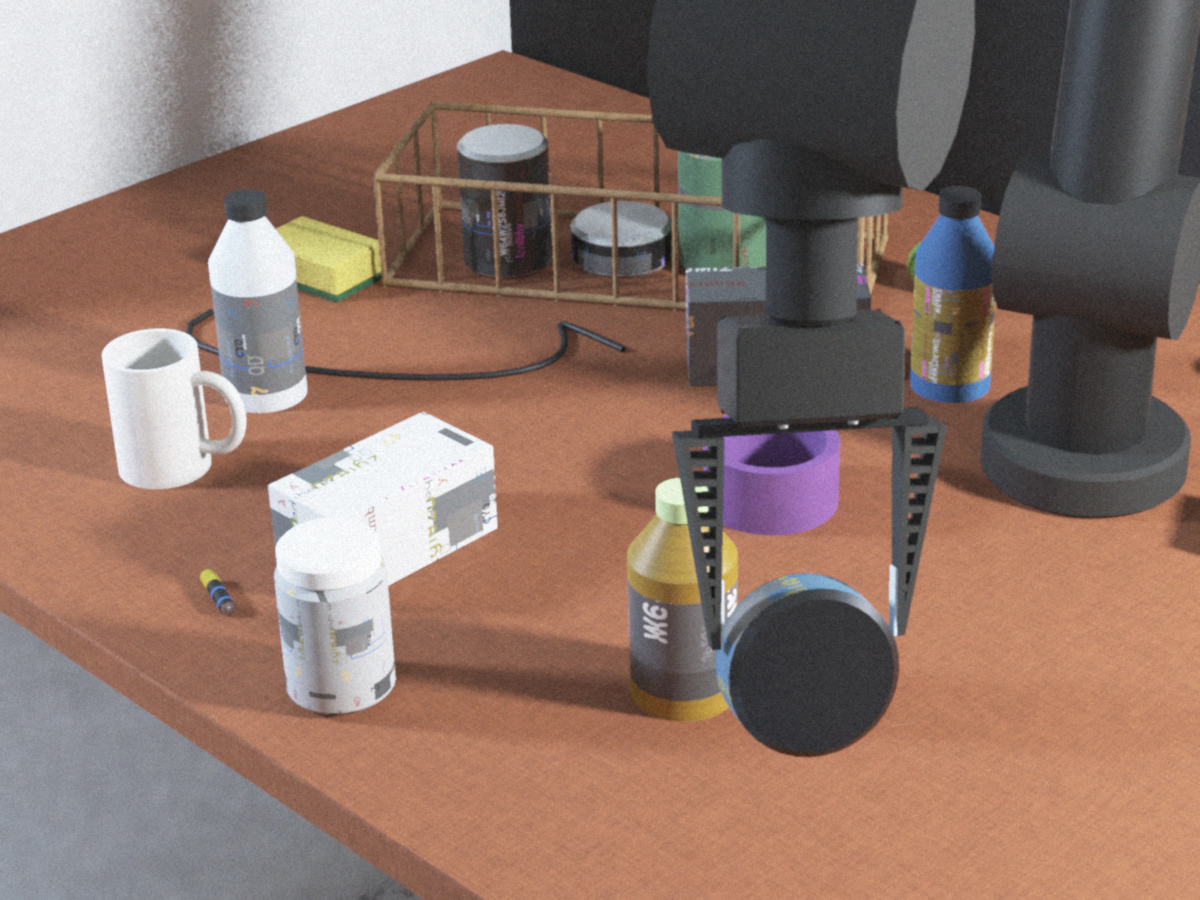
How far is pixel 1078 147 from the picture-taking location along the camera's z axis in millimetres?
1538

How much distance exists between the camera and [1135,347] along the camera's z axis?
1.583 m

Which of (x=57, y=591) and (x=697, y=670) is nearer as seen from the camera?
(x=697, y=670)

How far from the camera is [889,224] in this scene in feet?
6.677

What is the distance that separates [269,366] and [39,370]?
20.8 cm

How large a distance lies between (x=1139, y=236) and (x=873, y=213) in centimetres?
50.8

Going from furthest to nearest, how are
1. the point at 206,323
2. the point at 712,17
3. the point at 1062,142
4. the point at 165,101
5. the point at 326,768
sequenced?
the point at 165,101 > the point at 206,323 > the point at 1062,142 > the point at 326,768 > the point at 712,17

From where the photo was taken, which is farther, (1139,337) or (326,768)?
(1139,337)

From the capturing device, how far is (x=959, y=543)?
159.0cm

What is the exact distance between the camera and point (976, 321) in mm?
1728

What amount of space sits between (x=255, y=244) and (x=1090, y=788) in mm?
724

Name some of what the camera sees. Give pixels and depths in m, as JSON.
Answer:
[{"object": "can", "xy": [634, 239], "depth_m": 1.940}]

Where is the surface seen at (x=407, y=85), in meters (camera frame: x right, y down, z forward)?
(-0.190, -0.359, 2.350)

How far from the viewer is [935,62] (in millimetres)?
1057

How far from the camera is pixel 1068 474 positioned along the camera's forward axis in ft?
5.246

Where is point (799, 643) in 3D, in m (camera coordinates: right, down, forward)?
(0.095, 0.092, 1.132)

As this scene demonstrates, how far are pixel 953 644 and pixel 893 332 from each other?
0.430 m

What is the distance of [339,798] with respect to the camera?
1.369m
